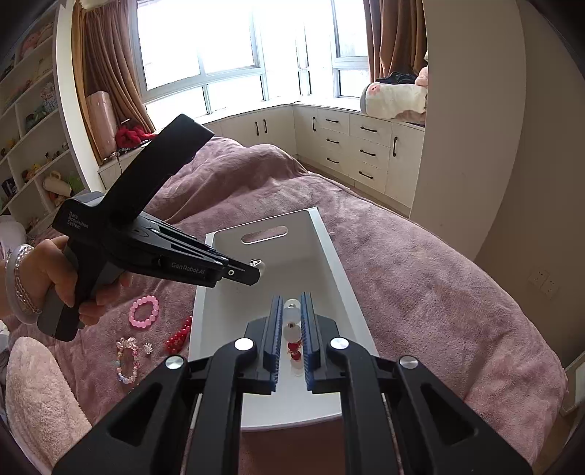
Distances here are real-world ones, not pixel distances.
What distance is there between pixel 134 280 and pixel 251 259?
275 mm

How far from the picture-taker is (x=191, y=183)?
1.959ft

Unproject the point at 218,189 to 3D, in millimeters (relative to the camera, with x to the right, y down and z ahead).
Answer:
(-207, -150, 590)

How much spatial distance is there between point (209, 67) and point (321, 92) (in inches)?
52.32

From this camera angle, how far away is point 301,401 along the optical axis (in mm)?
229

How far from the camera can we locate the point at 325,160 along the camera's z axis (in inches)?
71.76

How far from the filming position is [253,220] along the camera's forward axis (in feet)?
1.615

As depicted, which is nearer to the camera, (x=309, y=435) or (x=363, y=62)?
(x=309, y=435)

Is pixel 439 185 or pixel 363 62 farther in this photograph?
pixel 363 62

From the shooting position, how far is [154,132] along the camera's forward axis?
1588 mm

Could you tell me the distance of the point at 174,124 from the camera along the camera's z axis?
112 millimetres

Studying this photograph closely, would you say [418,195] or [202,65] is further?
[202,65]

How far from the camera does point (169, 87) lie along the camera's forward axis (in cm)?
156.3

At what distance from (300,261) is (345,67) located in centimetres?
227.1

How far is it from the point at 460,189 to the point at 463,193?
0.021 metres

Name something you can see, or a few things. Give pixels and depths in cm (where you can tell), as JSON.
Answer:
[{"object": "fluffy pink cushion", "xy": [36, 402]}, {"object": "white bead bracelet", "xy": [291, 317]}, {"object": "blanket", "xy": [420, 278], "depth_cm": 32.0}, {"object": "pink bead bracelet", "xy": [144, 311]}, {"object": "red bead bracelet", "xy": [179, 334]}, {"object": "pastel crystal bracelet", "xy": [126, 360]}]

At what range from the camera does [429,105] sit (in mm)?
604

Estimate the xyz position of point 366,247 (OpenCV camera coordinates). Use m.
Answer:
(0.134, 0.008, 0.393)
